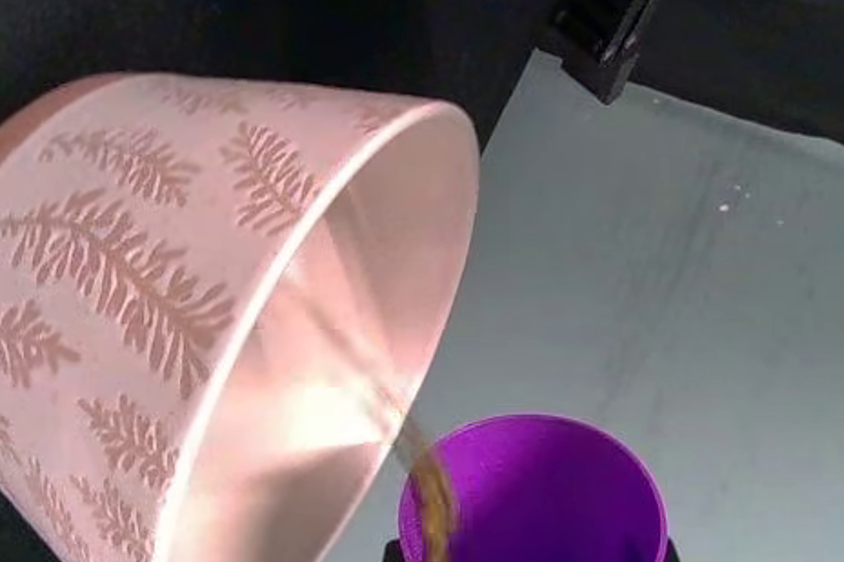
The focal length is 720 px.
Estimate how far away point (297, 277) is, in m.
0.223
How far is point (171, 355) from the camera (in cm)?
10.9
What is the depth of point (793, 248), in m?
0.748
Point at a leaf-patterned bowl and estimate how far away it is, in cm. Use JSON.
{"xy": [182, 282], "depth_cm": 11.2}
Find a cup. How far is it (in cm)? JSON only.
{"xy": [575, 553], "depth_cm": 16.4}
